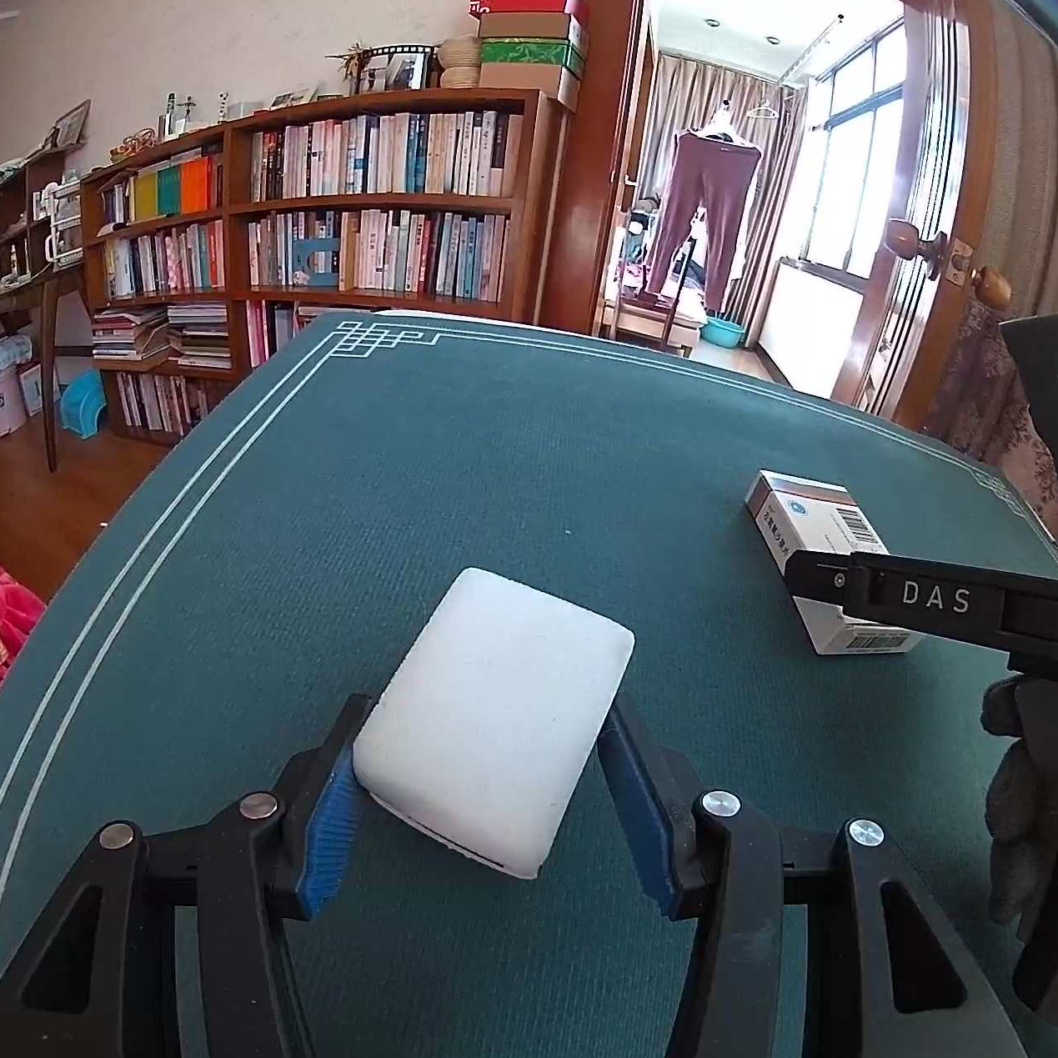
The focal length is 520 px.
**With columns numbered from the left edge, is the column shift that would bring the green table cloth at (265, 581) to the centre negative or positive?**
positive

**Suppose the image is cut in two down the middle and only the right piece is saved. Is the part of the green table cloth at (265, 581) in the saved piece?**
no

